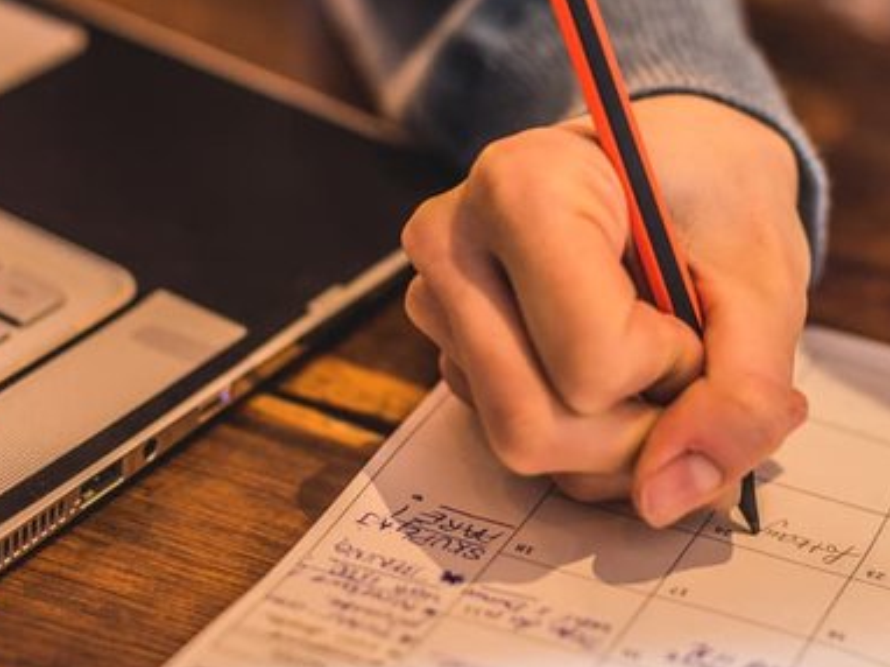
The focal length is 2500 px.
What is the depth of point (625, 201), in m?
0.46
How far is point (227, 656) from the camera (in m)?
0.44
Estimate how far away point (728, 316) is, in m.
0.46
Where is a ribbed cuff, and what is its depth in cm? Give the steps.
Pixel: (646, 40)
Endpoints: (446, 45), (767, 68)
Size in the image = √((767 − 446)² + (68 − 45)²) = 322 px
True size ≈ 7.5 cm
Distance from the camera = focal length × true size / size in the image = 2500 × 7.5 / 322 = 58.2 cm
